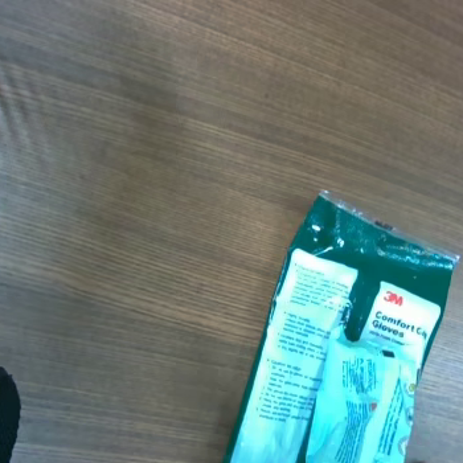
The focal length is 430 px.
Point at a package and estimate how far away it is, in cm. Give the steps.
Pixel: (359, 345)
Edge pixels: (316, 401), (411, 419)
Apparent size = √((411 - 316)² + (419 - 401)²) = 97 px
Actual size ≈ 6.3 cm
Depth = focal length · actual size / apparent size = 430 · 6.3 / 97 = 27.9 cm
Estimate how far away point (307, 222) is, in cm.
31.3
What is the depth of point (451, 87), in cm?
36.1
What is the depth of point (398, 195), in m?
0.341
